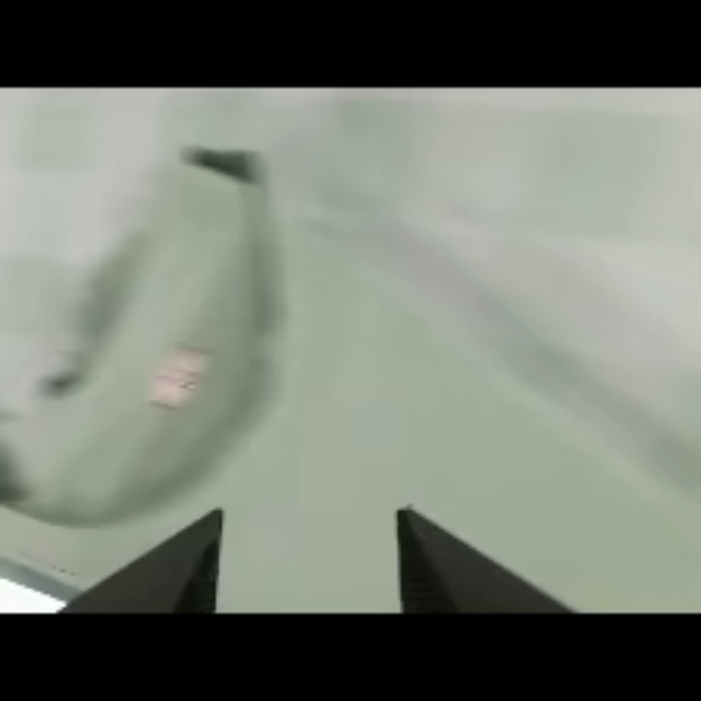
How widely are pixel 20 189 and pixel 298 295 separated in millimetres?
159

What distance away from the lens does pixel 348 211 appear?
285 millimetres

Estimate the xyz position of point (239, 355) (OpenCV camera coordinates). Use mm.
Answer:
(-29, -15, 315)

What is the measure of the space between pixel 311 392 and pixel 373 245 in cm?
6.6

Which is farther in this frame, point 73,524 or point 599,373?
point 73,524

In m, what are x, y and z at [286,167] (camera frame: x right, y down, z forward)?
(-0.007, -0.091, 0.294)

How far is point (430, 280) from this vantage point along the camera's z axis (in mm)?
275

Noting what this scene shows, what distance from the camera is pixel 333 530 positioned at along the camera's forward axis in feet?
1.01

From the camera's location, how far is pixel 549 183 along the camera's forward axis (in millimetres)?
251

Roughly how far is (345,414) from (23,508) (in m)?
0.19

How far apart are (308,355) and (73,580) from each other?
0.18 meters

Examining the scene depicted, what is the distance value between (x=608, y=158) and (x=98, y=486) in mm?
266

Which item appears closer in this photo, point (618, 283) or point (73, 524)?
point (618, 283)

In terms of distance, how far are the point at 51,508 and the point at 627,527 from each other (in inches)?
10.68

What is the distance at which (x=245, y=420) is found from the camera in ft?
1.04

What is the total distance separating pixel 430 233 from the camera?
27.1 centimetres

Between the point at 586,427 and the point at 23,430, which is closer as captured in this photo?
the point at 586,427

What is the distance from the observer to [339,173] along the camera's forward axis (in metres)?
0.28

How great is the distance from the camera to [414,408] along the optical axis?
0.29 m

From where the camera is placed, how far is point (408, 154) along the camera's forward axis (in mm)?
271

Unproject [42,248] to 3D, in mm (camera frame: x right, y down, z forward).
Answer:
(-129, -69, 352)
